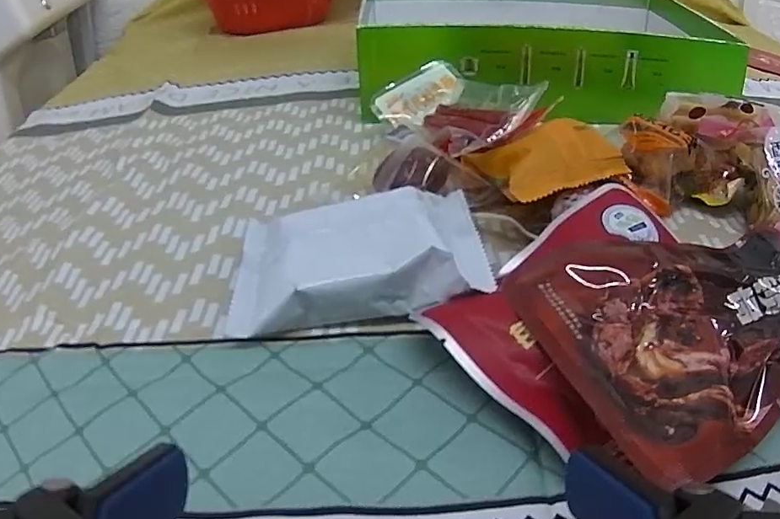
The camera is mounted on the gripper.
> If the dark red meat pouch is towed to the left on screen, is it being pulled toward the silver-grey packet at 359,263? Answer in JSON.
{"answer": "yes"}
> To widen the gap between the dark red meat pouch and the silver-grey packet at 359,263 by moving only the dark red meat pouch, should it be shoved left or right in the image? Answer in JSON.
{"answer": "right"}
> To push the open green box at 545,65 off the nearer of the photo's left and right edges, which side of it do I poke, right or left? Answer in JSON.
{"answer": "left"}
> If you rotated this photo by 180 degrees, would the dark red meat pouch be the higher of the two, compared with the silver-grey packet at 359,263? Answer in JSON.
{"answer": "yes"}
